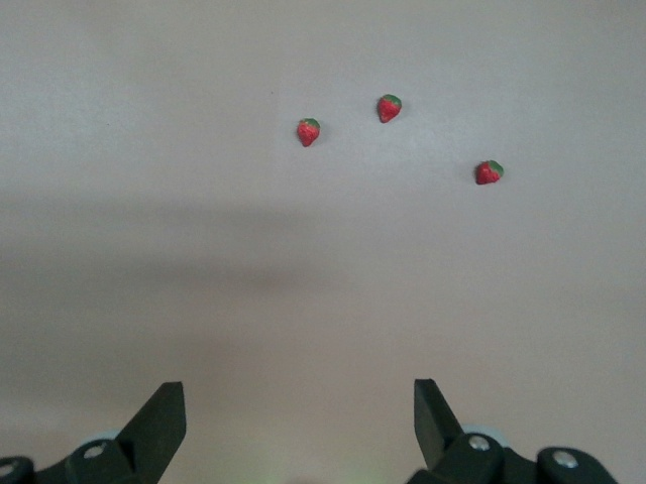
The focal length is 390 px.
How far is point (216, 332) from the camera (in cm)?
63.3
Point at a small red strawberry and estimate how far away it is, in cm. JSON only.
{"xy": [308, 130], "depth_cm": 54.3}
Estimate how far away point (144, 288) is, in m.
0.622
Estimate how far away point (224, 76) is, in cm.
55.7
